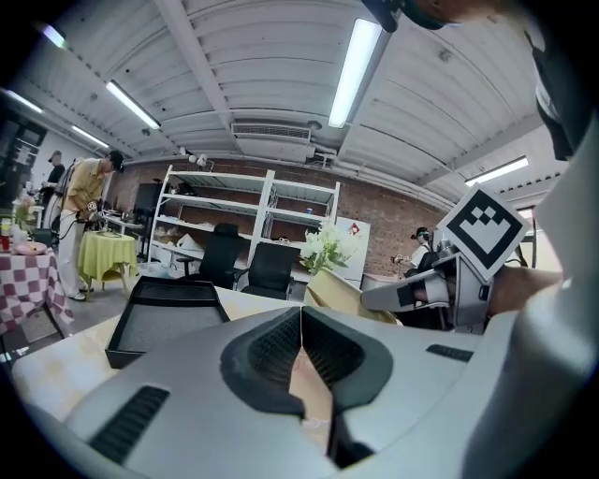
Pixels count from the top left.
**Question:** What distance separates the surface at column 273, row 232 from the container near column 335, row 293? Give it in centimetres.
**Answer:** About 229.7 cm apart.

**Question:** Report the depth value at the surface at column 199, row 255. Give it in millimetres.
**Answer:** I'd estimate 1818 mm.

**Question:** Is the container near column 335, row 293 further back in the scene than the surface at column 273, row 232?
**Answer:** no

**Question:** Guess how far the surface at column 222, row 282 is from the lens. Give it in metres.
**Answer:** Maybe 1.414 m.

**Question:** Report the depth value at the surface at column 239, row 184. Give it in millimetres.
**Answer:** 2198 mm or so.

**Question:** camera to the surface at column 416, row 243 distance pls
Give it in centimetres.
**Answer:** 251.3 cm, roughly.

